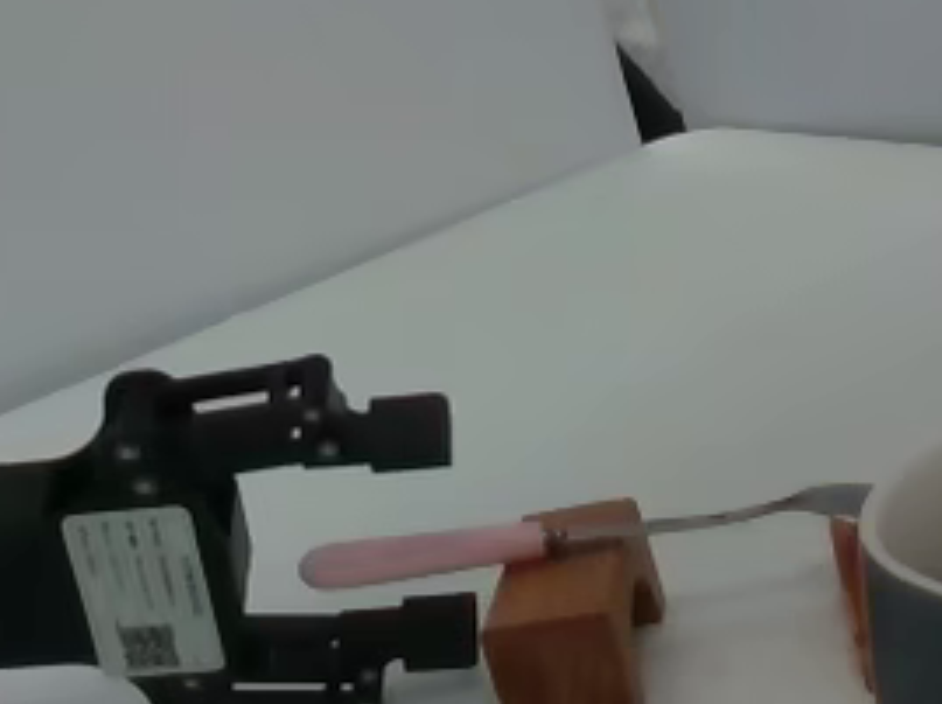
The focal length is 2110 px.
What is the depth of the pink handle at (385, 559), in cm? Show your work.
Actual span ≈ 6.0 cm
Edge pixels: (299, 570), (545, 540)
Span in the image = √((545 − 299)² + (570 − 540)²) = 248 px
Distance = focal length × actual span ÷ span in the image = 2110 × 6.0 ÷ 248 = 51.0 cm
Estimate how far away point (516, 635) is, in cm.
46.7
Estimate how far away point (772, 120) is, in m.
0.92
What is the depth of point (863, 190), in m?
0.80
